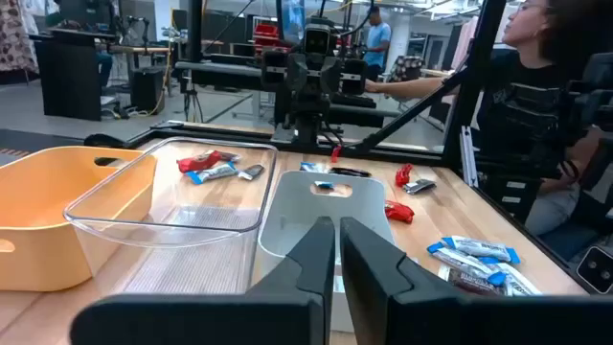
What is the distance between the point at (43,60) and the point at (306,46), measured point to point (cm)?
Approximately 454.2 cm
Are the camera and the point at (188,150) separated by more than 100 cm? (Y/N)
N
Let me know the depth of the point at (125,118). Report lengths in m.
Approximately 4.011 m
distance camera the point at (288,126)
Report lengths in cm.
Approximately 84.4 cm
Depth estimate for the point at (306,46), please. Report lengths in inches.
Approximately 22.4 in
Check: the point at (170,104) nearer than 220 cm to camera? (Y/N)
N
